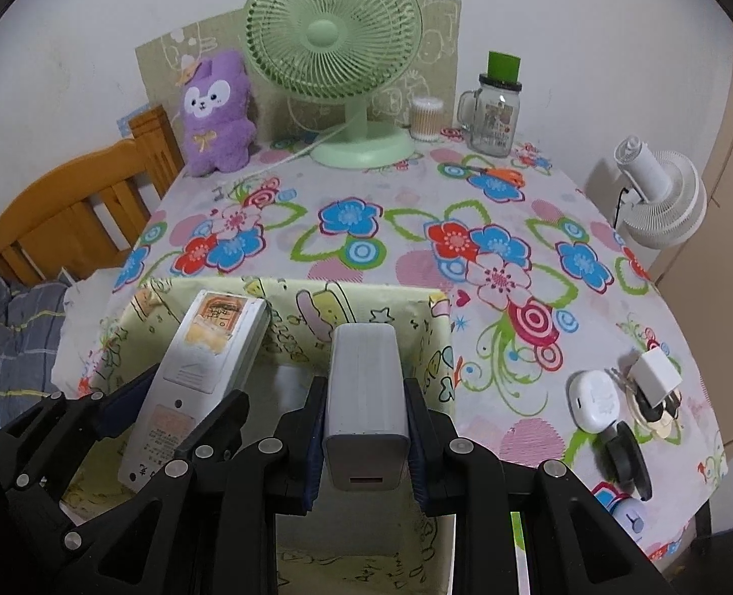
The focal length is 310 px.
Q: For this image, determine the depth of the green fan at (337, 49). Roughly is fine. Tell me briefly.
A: The z-distance from the camera to the green fan at (337, 49) is 26 cm.
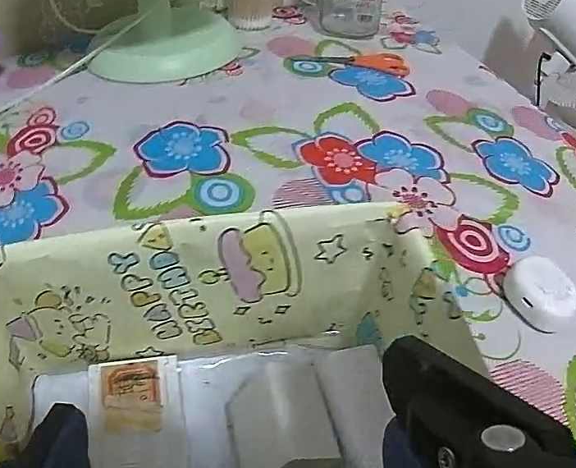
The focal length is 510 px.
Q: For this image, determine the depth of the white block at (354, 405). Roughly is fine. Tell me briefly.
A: The z-distance from the camera to the white block at (354, 405) is 19 cm.
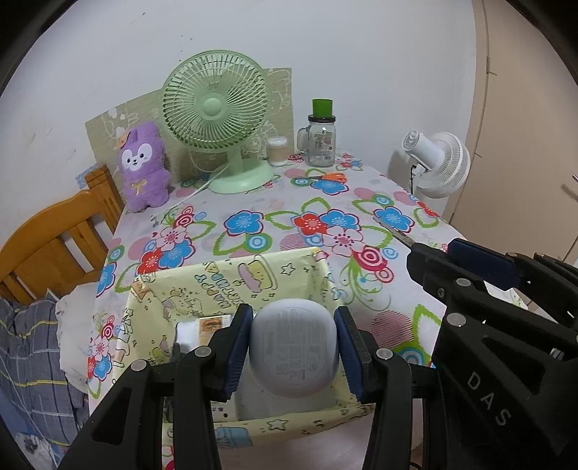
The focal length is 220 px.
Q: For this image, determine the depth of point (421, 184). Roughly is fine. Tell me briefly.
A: The z-distance from the camera to point (421, 184) is 74 cm.
